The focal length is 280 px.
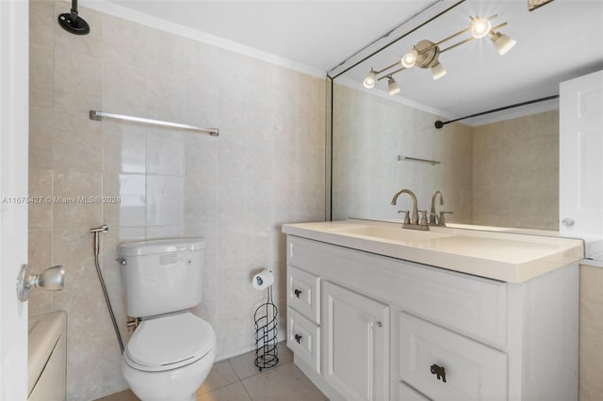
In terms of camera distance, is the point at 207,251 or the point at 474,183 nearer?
the point at 474,183

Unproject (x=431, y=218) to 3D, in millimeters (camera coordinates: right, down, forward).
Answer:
(738, 105, 1595)

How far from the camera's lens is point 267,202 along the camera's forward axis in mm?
1972

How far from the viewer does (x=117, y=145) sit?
4.90 ft

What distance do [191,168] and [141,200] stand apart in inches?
12.8

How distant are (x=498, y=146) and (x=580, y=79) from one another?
1.15 feet

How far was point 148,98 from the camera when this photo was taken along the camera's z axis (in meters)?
1.58

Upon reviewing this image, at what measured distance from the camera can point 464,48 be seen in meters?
1.41

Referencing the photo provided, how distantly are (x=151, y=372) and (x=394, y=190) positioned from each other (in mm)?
1563

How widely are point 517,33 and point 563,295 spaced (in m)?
1.08

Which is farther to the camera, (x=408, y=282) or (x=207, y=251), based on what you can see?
(x=207, y=251)

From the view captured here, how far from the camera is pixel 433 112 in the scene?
1603mm

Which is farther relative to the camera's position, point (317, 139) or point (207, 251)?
point (317, 139)

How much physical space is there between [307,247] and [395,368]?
0.71 metres

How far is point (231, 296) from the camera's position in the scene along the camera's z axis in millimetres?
1839

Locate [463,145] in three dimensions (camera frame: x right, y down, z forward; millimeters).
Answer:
(844, -288, 1462)

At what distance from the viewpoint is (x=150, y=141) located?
1.58 meters

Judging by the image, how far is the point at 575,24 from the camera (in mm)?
1101

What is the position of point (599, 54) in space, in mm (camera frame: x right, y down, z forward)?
(1109, -545, 1041)

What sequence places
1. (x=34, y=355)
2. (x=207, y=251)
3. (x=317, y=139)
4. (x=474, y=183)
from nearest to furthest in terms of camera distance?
(x=34, y=355) → (x=474, y=183) → (x=207, y=251) → (x=317, y=139)

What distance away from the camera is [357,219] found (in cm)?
210

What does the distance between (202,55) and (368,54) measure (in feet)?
3.58

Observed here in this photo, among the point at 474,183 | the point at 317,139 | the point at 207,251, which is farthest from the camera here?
the point at 317,139
